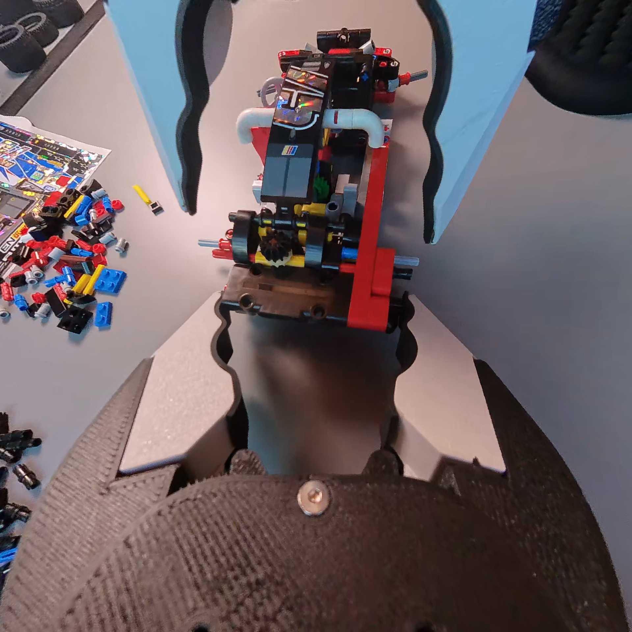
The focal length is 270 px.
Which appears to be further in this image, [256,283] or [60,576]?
[256,283]

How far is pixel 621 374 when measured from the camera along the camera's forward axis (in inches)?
5.23

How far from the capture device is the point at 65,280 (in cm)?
18.6

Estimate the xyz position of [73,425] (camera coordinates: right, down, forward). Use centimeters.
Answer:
(-14.1, 6.4, 15.4)

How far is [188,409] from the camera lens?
0.233 ft

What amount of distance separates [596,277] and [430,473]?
169 mm

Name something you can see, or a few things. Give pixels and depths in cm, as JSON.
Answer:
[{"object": "grey table", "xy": [513, 273], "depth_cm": 15.7}, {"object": "long red beam", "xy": [371, 219], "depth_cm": 12.5}, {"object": "lego car", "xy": [290, 164], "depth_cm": 11.9}, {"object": "glossy sticker sheet", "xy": [37, 160], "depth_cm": 23.6}, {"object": "black gear", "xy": [273, 244], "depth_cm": 11.1}]

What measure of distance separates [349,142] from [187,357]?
17.7 cm

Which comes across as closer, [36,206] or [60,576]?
[60,576]

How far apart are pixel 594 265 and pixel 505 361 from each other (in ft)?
0.267

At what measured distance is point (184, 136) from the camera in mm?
96

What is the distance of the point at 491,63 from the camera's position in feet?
0.237

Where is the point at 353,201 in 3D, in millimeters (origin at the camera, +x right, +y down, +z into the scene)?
(22, -68, 156)

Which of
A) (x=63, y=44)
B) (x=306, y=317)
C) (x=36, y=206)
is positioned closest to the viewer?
(x=306, y=317)

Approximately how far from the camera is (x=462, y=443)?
63 millimetres

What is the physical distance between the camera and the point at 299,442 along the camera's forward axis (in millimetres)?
139

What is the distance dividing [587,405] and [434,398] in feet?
0.379

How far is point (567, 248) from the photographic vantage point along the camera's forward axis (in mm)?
158
